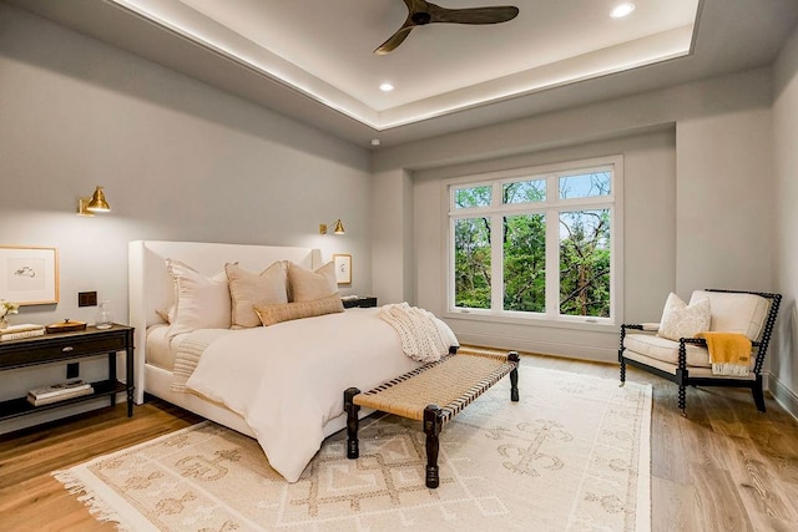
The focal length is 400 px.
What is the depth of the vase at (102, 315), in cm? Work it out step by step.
Edge pixels: (100, 301), (106, 329)
True size ≈ 22.2 cm
Size in pixels = √((106 - 100)² + (329 - 301)²) = 29 px
Distance = focal length · true size / size in pixels = 400 · 22.2 / 29 = 306.2 cm
